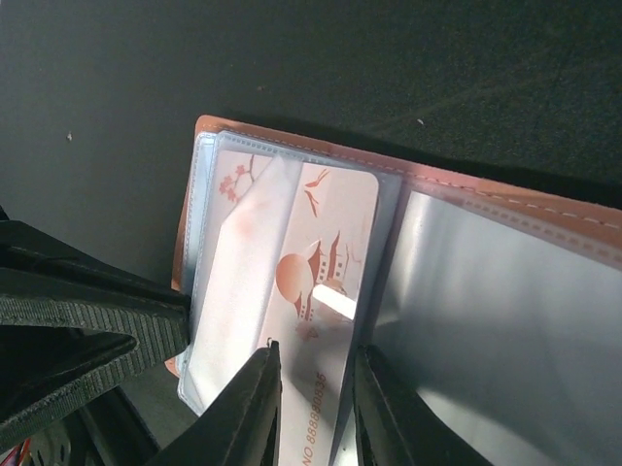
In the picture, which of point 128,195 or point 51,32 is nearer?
point 128,195

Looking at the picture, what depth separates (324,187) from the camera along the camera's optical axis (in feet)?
0.300

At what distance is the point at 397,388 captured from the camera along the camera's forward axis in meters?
0.069

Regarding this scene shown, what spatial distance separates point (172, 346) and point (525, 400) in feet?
0.340

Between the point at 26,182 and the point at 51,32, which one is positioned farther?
the point at 26,182

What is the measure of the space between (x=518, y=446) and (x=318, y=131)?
3.56 inches

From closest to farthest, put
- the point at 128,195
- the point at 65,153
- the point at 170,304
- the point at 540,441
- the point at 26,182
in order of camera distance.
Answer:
the point at 540,441, the point at 170,304, the point at 128,195, the point at 65,153, the point at 26,182

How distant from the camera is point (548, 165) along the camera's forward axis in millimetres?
73

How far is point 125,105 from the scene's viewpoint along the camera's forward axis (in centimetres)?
19.6

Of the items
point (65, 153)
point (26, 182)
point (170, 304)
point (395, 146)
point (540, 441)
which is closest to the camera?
point (540, 441)

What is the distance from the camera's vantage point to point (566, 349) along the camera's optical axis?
71mm

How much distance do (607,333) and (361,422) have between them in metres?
0.052

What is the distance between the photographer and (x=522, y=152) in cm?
7.6

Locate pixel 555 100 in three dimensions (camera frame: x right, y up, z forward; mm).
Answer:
(48, 26, 72)

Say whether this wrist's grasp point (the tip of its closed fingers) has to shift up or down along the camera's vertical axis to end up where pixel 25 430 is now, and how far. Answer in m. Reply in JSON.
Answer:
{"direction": "down", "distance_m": 0.028}

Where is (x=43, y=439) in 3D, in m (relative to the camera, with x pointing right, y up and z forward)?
(-0.179, -0.139, 0.255)

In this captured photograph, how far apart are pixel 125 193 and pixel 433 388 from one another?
0.573ft

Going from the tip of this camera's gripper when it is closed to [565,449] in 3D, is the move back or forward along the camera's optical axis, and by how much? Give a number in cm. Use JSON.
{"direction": "back", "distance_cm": 2.4}

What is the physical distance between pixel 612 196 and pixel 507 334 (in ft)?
0.105

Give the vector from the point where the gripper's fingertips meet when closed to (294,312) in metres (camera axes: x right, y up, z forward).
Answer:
(-0.006, 0.013, 0.002)

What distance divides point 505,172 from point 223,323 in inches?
3.38

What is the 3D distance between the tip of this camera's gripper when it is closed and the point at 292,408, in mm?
15

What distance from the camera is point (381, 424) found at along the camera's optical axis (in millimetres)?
68

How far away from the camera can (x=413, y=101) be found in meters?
0.091

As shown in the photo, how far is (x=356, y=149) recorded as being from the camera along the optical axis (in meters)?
0.102

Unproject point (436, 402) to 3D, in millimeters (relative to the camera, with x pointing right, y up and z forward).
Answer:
(30, -39, 86)

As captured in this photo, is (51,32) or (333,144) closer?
(333,144)
